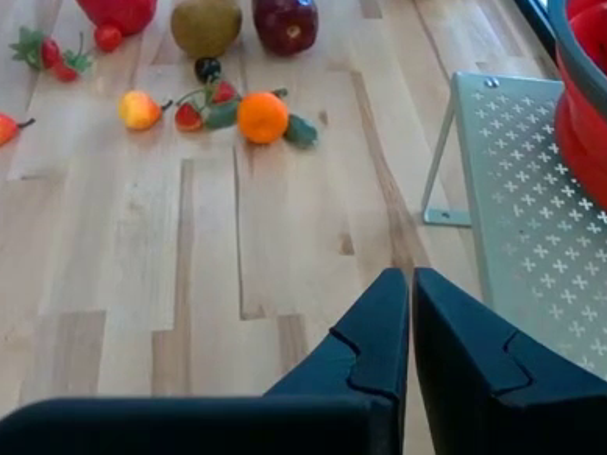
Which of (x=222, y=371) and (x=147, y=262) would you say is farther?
(x=147, y=262)

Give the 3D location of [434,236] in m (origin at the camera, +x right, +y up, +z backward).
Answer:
(0.106, -0.007, -0.398)

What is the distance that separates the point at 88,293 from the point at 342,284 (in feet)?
0.573

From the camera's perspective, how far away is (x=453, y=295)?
8.7 cm

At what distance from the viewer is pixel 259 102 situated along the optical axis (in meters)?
0.432

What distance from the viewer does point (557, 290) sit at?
21.7 centimetres

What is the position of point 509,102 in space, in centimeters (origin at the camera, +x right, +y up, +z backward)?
(12.5, 7.6, -29.3)

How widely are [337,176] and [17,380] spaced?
0.263 m

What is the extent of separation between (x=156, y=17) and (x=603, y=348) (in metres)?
0.534

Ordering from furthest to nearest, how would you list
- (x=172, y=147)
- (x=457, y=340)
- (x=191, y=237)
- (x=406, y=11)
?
(x=406, y=11), (x=172, y=147), (x=191, y=237), (x=457, y=340)

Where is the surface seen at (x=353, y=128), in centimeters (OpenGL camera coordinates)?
(4.8, 9.2, -46.7)

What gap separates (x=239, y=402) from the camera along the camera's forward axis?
3.6cm

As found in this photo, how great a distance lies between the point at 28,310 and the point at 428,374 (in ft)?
1.119

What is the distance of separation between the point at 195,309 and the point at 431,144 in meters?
0.252

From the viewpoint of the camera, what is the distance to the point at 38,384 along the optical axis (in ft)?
1.094

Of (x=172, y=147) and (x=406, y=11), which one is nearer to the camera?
(x=172, y=147)

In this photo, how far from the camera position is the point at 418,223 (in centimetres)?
40.6

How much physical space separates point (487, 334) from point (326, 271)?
0.309 metres

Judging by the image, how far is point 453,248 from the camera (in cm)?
39.2

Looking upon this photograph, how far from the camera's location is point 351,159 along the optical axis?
445 millimetres

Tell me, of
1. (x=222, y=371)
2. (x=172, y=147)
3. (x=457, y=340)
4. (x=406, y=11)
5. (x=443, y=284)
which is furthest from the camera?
(x=406, y=11)

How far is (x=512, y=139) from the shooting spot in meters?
0.274
